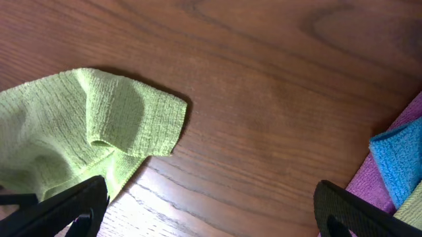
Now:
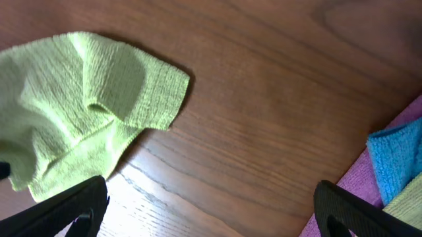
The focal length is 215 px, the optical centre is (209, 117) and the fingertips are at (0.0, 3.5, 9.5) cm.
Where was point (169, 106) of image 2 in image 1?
[169, 134]
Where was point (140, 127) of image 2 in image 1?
[143, 156]
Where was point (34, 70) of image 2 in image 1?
[42, 105]
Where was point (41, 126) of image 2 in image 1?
[47, 158]
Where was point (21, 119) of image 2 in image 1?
[29, 152]
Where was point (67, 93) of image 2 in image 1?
[71, 128]
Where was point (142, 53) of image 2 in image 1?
[140, 85]
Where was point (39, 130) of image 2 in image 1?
[45, 161]
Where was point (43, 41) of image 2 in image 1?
[51, 78]
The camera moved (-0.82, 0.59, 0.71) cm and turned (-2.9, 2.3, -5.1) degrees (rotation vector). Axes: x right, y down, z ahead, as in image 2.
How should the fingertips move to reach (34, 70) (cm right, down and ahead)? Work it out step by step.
Same point in image 1: (42, 105)
Lens distortion: small
With the camera's turn undone = (42, 105) rotated by (2.9, -2.3, 5.1) degrees = (29, 78)
Disparity in y = 78 - 70 = 8 px, too small to triangulate
Depth ~ 24.0 cm
Right of the camera ~ -19.8 cm
Down from the camera ~ -5.3 cm
From the fingertips = (right, down, depth) - fingertips = (-19.8, -5.3, 24.0) - (0.0, 3.5, 9.5) = (-19.8, -8.8, 14.5) cm
Between the fingers? no
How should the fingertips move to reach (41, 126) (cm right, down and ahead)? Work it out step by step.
Same point in image 1: (47, 158)
Lens distortion: small
With the camera's turn undone = (47, 158) rotated by (2.9, -2.3, 5.1) degrees = (32, 133)
Disparity in x = 32 - 41 = -9 px, too small to triangulate
Depth ~ 24.1 cm
Right of the camera ~ -19.0 cm
Down from the camera ~ 1.0 cm
From the fingertips = (right, down, depth) - fingertips = (-19.0, 1.0, 24.1) - (0.0, 3.5, 9.5) = (-19.0, -2.5, 14.6) cm
Between the fingers? no
